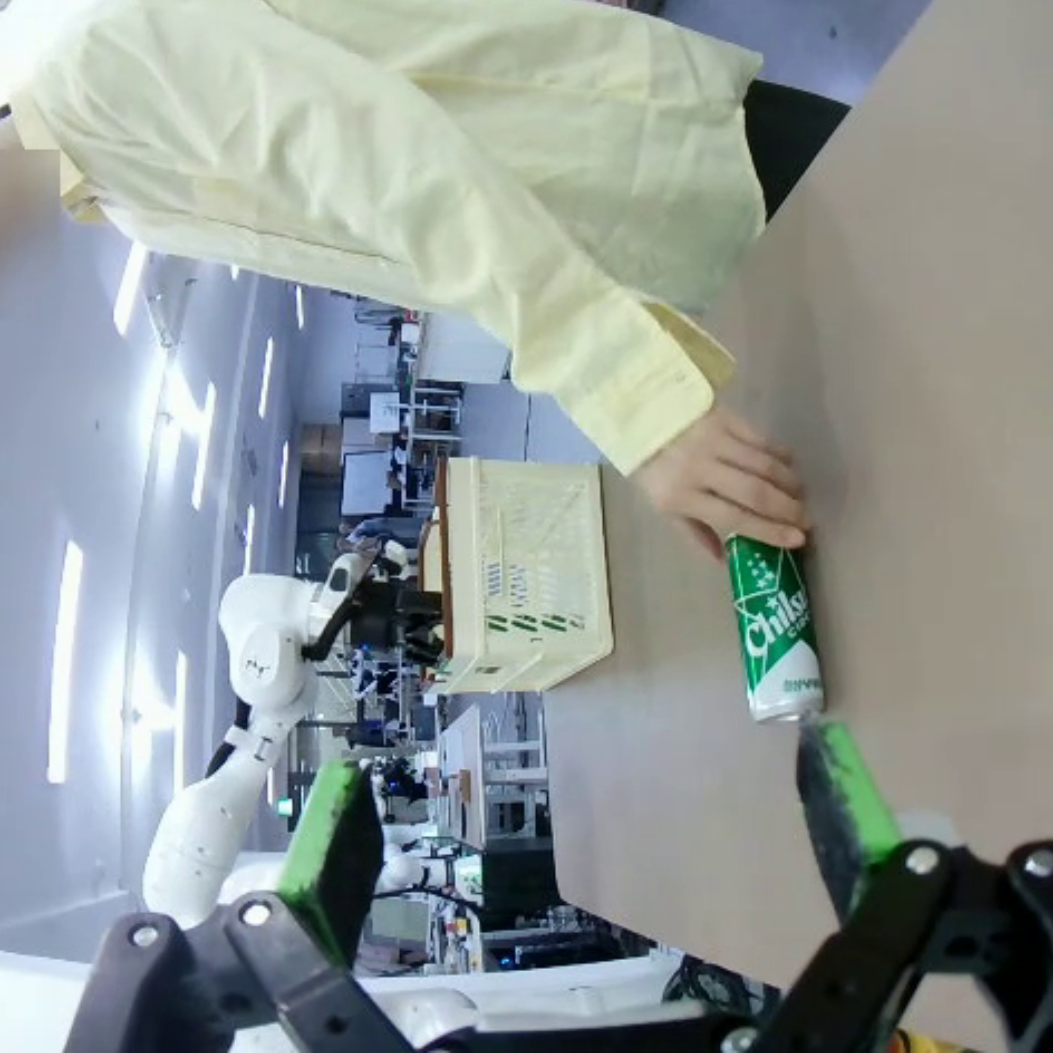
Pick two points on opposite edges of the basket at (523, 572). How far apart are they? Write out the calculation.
Physical size ≈ 19.6 cm
Opposite edges: (449, 575), (607, 575)
Apparent size = 607 − 449 = 158 px
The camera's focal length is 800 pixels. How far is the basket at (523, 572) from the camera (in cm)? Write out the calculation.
Depth = focal length × physical size ÷ apparent size = 800 × 19.6 ÷ 158 = 99.2 cm
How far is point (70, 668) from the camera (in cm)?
293.2
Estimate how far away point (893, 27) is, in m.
1.42
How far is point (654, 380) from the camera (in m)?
0.52
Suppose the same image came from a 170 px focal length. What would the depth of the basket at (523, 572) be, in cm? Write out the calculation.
Depth = focal length × physical size ÷ apparent size = 170 × 19.6 ÷ 158 = 21.1 cm
